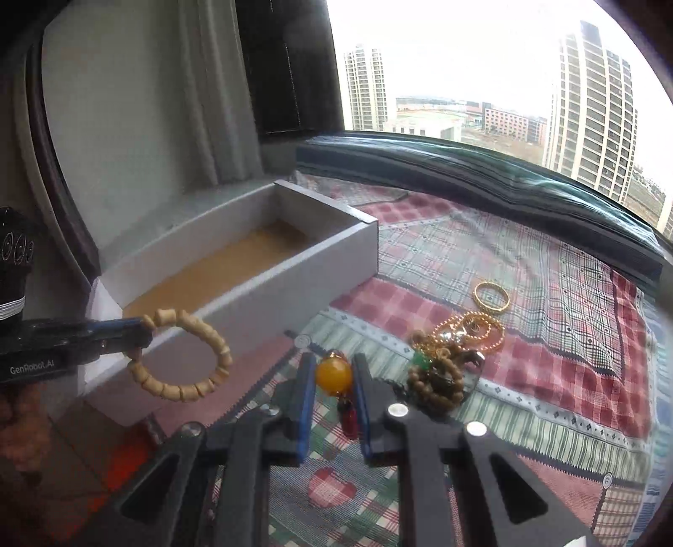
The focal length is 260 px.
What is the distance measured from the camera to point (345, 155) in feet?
2.27

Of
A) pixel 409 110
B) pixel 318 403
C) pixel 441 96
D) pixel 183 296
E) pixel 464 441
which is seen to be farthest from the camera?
pixel 409 110

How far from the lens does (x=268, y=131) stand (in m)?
0.99

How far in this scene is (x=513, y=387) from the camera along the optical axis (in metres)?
0.24

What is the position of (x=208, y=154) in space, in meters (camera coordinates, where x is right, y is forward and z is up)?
(-0.502, 0.853, 0.549)

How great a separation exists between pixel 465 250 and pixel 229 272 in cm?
44.6

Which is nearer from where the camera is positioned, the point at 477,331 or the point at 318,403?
the point at 318,403

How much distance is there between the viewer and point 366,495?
7.42 inches

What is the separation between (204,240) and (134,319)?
391mm

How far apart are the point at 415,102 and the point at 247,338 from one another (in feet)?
2.52

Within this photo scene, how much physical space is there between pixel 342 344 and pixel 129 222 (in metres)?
1.09

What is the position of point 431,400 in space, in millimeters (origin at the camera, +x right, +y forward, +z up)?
(105, 241, -117)

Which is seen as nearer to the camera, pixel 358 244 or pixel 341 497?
pixel 341 497

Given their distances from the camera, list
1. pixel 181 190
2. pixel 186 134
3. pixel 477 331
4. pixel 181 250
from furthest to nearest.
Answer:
pixel 181 190, pixel 186 134, pixel 181 250, pixel 477 331

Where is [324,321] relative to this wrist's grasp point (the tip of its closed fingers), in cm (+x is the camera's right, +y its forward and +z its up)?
(-1.2, 22.7, -0.7)

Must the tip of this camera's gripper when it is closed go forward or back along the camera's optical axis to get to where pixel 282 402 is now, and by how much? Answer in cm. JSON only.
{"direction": "back", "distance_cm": 4.6}

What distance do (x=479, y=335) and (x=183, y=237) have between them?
550mm

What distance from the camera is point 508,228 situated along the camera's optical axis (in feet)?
1.49

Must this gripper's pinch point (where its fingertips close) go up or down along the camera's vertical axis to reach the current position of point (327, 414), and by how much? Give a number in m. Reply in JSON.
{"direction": "down", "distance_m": 0.100}

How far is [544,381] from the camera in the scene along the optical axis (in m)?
0.23

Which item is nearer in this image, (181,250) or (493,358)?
(493,358)

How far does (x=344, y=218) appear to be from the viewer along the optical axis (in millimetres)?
386

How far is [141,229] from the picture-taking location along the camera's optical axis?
769mm

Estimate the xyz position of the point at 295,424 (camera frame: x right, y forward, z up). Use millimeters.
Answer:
(-12, 73, -42)

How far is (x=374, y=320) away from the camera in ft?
1.14

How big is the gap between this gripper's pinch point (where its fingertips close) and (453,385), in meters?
0.17

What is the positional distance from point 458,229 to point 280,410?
0.52 m
